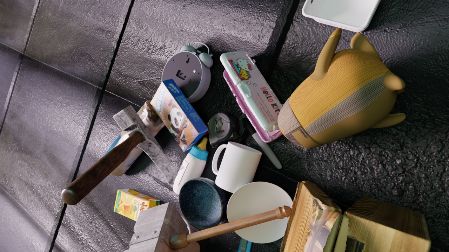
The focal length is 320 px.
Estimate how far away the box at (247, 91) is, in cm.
66.1
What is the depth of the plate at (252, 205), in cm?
64.2
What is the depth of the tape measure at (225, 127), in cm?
72.0
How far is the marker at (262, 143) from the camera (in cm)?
68.5
